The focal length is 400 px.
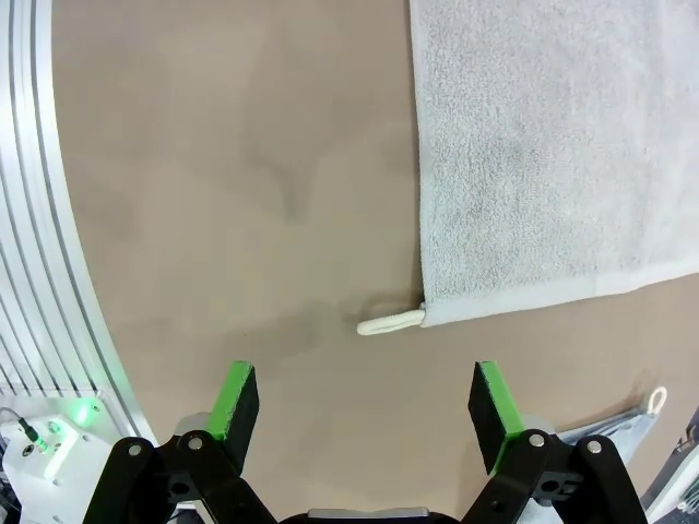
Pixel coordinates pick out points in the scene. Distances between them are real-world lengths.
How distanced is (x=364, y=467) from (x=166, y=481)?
0.210 m

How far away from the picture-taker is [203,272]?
0.640 feet

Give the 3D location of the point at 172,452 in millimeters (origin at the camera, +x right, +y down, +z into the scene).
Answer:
(-50, 51, 95)

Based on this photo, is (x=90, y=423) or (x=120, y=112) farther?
(x=90, y=423)

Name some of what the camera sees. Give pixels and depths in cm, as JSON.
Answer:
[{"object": "cream terry towel", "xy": [558, 154], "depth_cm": 19.5}]

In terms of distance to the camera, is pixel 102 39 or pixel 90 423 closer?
pixel 102 39

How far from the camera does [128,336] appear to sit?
8.01 inches

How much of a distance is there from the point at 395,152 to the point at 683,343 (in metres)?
0.342

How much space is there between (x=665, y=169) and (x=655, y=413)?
234 mm

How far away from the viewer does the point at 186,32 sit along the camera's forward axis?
149 mm

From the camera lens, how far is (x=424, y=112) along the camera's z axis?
17.8 cm

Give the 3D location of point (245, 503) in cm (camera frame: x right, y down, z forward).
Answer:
(-2.3, 5.3, 7.6)

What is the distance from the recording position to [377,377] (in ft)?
0.772

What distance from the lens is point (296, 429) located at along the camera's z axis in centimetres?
24.5

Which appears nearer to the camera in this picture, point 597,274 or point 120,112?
point 120,112

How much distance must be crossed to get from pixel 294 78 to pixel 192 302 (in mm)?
126

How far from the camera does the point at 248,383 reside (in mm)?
128

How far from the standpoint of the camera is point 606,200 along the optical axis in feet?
0.686
